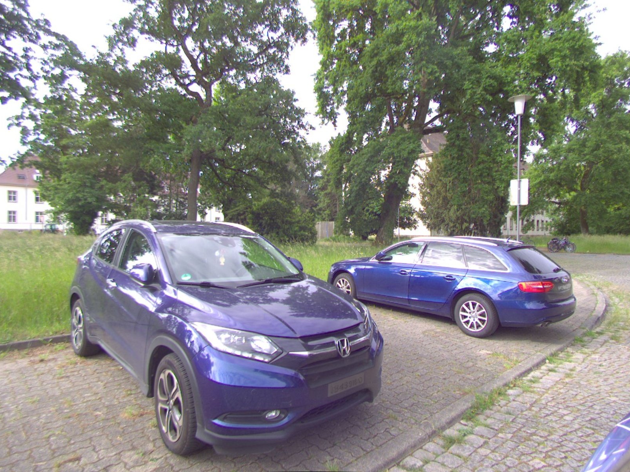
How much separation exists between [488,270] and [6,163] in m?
49.1

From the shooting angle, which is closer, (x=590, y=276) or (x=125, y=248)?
(x=125, y=248)

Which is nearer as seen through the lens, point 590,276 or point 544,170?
point 590,276

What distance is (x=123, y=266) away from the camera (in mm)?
3862

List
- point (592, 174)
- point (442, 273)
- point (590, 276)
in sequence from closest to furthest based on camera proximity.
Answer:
point (442, 273) < point (590, 276) < point (592, 174)

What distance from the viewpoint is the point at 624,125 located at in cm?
4880

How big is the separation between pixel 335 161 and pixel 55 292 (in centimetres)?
2757

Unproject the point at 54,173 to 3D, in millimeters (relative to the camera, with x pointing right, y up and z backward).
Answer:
(-29108, 6765, -43655)

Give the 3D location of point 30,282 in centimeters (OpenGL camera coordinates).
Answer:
(-441, -69, -606)

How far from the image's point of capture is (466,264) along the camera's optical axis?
5.96m

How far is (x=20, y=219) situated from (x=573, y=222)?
97833mm

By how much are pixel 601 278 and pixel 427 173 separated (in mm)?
33375

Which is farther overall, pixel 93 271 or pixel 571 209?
pixel 571 209

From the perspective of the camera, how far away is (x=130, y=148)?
19600 millimetres

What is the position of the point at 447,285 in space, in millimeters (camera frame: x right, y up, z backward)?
(2112, -755, -6237)

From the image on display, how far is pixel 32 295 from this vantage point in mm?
5853

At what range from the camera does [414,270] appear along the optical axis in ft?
22.1

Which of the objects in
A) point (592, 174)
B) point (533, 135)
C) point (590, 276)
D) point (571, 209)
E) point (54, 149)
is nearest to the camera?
point (590, 276)

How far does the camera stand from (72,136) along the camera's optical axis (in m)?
42.5

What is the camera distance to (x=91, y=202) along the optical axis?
39.2 m

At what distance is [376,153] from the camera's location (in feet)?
77.8

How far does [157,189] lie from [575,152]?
47.4 m

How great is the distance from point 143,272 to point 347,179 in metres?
28.8
